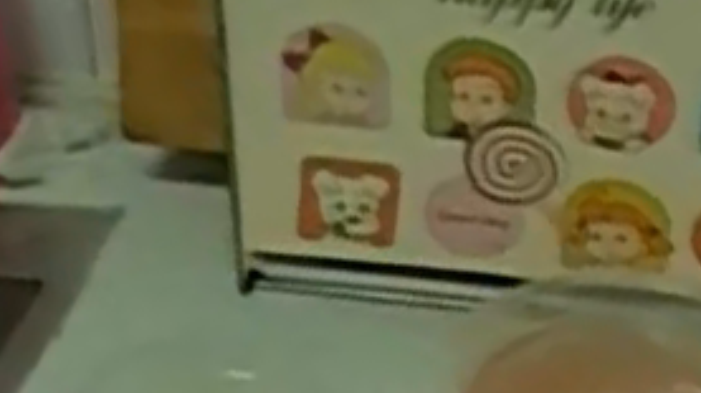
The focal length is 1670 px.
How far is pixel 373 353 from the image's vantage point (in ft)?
3.089

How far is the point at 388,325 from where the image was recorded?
3.144 feet

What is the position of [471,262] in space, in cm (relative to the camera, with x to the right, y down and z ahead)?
(6.8, 3.7, 94.0)

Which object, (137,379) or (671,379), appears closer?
(671,379)

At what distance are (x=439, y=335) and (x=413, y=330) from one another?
1.6cm

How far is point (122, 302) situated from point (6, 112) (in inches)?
8.60

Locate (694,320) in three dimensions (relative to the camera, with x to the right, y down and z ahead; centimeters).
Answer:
(18.7, 6.8, 89.8)

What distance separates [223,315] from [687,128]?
29.1cm

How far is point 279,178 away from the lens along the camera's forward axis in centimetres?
93.0

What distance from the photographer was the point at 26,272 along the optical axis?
102.1 centimetres

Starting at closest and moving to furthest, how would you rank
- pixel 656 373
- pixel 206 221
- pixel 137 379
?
pixel 656 373 < pixel 137 379 < pixel 206 221

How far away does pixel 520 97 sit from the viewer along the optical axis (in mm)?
862

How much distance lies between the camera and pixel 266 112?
904mm

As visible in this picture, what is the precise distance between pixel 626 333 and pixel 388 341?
15.3 cm

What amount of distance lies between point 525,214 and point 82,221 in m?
0.297

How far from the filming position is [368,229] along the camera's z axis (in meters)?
0.946

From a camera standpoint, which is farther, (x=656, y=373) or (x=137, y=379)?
(x=137, y=379)

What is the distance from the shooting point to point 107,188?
107.2cm

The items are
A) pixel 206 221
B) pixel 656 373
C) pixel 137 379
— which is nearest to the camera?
pixel 656 373

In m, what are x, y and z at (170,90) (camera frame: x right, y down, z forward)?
(-0.107, -0.064, 1.014)

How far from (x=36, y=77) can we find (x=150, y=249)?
0.165 m

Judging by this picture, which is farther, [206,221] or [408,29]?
[206,221]

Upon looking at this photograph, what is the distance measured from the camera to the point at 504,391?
0.818 meters
